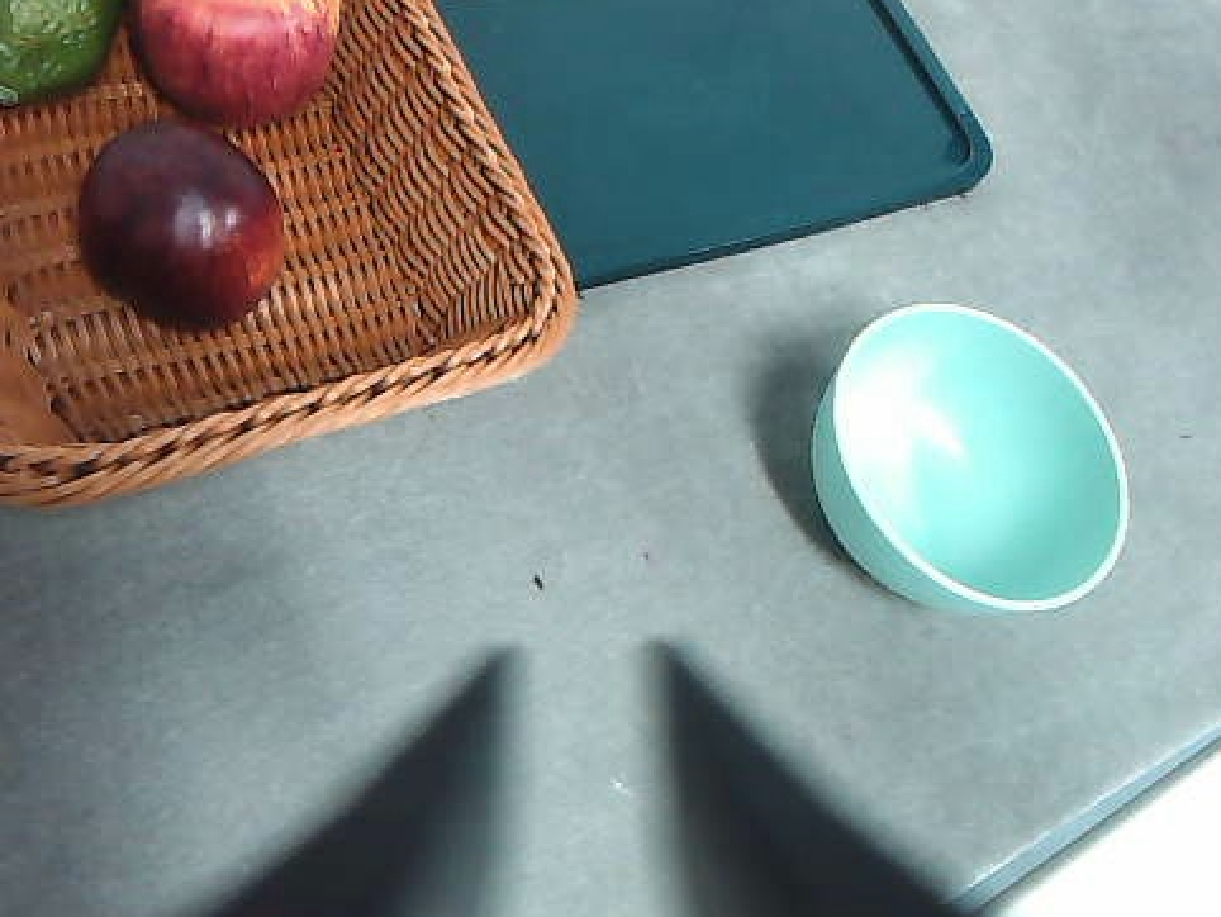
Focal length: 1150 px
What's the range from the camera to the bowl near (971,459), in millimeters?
486mm.
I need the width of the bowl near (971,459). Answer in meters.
0.119m wide.
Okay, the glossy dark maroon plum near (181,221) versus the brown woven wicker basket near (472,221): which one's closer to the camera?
The glossy dark maroon plum.
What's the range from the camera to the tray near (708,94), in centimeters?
Roughly 52.7cm from the viewpoint.
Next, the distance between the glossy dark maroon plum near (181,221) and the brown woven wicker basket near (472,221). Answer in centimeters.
About 10.0cm apart.
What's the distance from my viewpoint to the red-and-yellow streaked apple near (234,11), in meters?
Roughly 0.376m.
